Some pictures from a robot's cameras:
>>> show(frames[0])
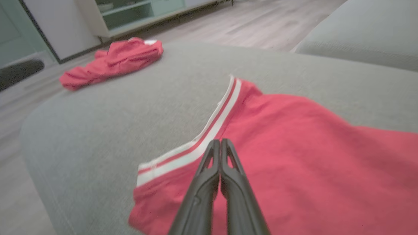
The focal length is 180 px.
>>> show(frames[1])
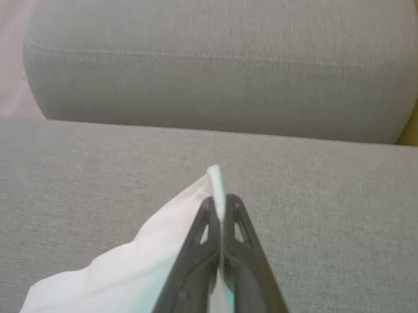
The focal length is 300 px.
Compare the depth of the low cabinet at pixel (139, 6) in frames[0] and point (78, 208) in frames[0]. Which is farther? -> the low cabinet at pixel (139, 6) in frames[0]
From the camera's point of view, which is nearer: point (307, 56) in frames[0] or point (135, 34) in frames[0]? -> point (307, 56) in frames[0]
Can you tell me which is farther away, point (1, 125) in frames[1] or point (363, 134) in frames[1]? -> point (363, 134) in frames[1]
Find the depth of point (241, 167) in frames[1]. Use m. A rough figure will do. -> about 0.24m
